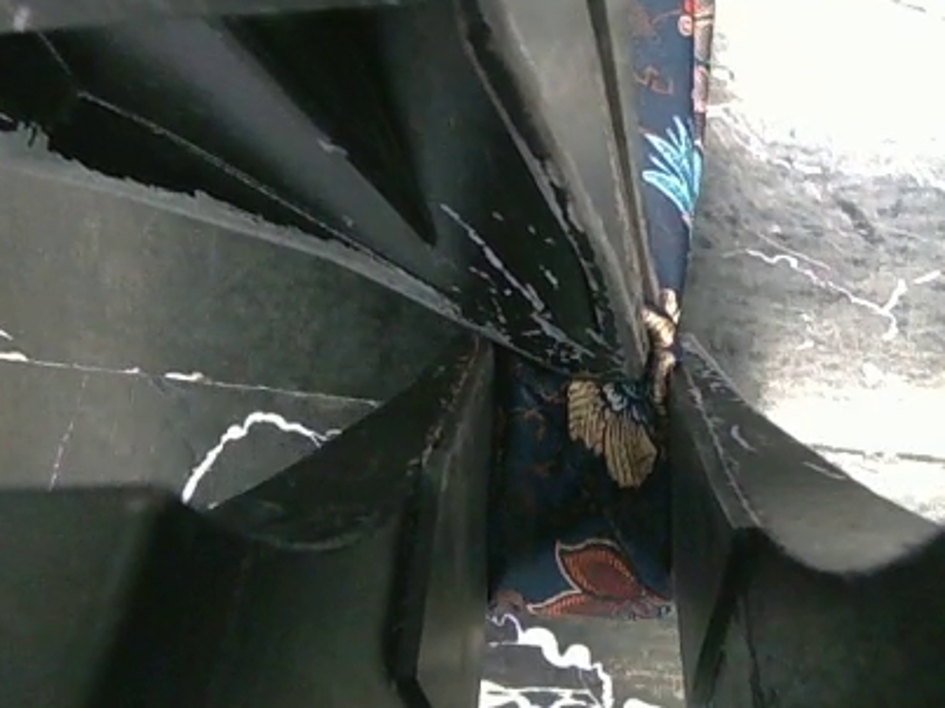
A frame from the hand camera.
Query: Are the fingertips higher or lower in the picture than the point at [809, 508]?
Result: higher
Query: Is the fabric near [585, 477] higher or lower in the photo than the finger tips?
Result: lower
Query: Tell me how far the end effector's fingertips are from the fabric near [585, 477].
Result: 0.7 in
